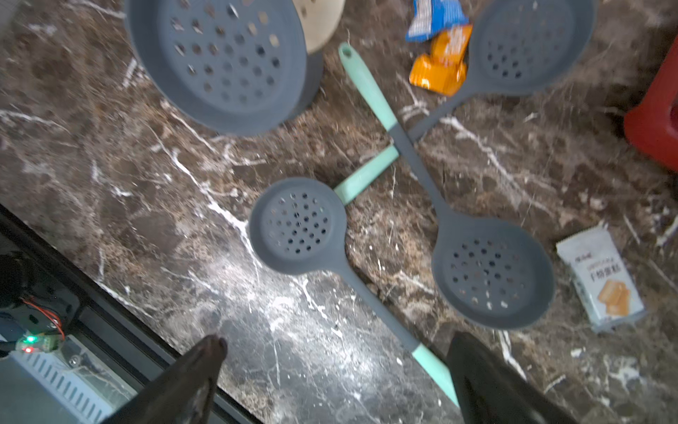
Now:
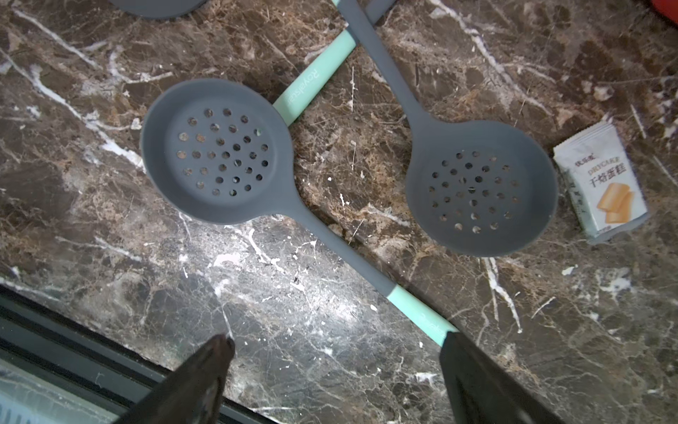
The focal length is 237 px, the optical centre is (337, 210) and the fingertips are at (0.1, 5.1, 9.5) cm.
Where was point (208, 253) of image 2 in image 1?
[270, 295]
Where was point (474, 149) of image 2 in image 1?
[488, 239]
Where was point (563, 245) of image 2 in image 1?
[570, 328]
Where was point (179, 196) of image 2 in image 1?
[261, 250]
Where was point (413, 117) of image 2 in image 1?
[439, 209]
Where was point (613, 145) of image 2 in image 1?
[608, 248]
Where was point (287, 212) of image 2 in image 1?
[335, 270]
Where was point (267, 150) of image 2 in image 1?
[327, 222]
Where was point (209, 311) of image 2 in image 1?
[263, 343]
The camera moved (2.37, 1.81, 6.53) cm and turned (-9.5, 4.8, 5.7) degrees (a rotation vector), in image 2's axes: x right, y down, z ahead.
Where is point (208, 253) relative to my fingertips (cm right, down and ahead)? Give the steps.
Match in image 1: (270, 295)
Lens distortion: small
With the camera's turn undone = (270, 295) rotated by (9.5, -4.8, -5.7) degrees = (258, 261)
Parallax in x = 258 - 208 = 50 px
Pixels from centre = 258 - 337 = -79 px
Depth = (focal length · move right - pixels from centre · move ahead) / parallax = (237 · 2.37 - (-79) · 6.53) / 50 = (561.69 - (-515.87)) / 50 = 1077.56 / 50 = 21.6 cm
Right of the camera ≈ -11.8 cm
Down from the camera ≈ 3.7 cm
From the fingertips = (right, down, depth) - fingertips = (-11.8, 3.7, 21.6) - (0.1, 5.1, 9.5) = (-11.9, -1.4, 12.1) cm
Is that point where the fingertips would close? no
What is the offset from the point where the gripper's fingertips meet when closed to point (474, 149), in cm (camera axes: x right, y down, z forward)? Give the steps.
Match in image 1: (488, 239)
Lens distortion: small, but non-square pixels can throw off triangulation
Estimated depth ≈ 19.7 cm
Right of the camera ≈ 11.4 cm
Down from the camera ≈ -4.7 cm
From the fingertips = (right, down, depth) - fingertips = (11.4, -4.7, 19.7) - (0.1, 5.1, 9.5) = (11.3, -9.8, 10.2) cm
Is that point where the fingertips would close? no
